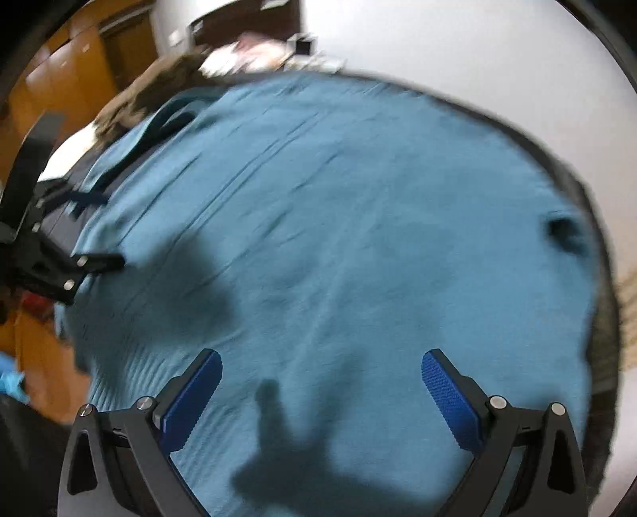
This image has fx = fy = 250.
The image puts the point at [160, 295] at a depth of 156 millimetres.
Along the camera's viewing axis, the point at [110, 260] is 162 millimetres out.
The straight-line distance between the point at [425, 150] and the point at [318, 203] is 176 millimetres.
